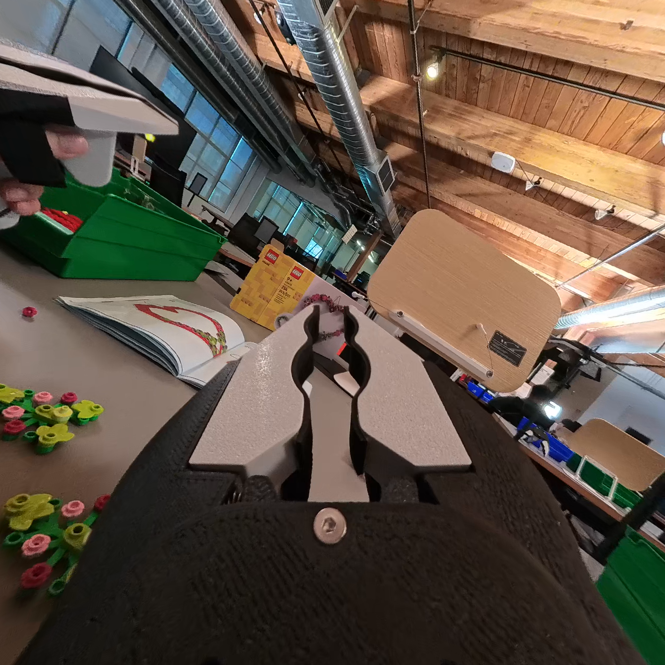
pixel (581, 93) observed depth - 2419 mm
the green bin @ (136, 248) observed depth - 346 mm
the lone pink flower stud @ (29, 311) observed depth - 215 mm
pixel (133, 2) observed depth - 4418 mm
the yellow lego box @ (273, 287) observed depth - 525 mm
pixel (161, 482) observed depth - 61 mm
